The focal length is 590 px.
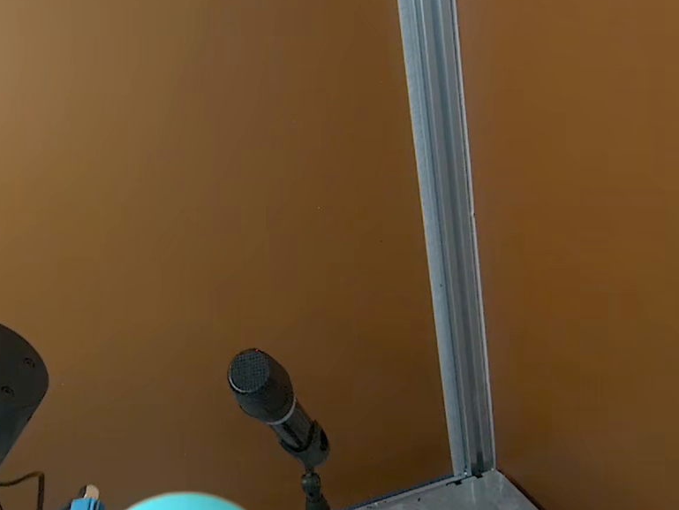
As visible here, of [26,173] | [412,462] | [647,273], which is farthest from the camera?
[412,462]

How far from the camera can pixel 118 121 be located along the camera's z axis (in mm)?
615

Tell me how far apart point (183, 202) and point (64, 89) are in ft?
0.556

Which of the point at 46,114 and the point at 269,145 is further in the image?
the point at 269,145

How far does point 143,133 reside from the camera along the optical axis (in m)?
0.627

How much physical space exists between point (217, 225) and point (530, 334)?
361 millimetres

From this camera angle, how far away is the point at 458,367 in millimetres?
818

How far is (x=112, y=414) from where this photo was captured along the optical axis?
685mm

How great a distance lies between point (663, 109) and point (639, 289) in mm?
138

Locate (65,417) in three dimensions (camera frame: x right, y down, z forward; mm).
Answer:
(-336, 186, 664)

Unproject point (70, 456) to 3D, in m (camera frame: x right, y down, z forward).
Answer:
(-0.338, 0.236, 0.676)

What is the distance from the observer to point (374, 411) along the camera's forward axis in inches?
32.18

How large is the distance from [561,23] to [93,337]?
0.543 m

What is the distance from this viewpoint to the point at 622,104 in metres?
0.530

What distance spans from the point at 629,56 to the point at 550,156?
11.5 centimetres

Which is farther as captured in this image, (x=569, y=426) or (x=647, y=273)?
(x=569, y=426)

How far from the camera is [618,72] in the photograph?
0.527 meters

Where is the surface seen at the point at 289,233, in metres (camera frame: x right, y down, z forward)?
(-0.066, -0.023, 0.716)

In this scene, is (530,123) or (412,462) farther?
(412,462)

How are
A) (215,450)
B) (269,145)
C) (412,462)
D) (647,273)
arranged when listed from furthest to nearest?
(412,462)
(215,450)
(269,145)
(647,273)

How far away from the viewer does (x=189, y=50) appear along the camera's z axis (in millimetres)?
628

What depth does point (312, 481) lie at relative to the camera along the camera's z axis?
565 mm

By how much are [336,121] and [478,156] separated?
0.520ft
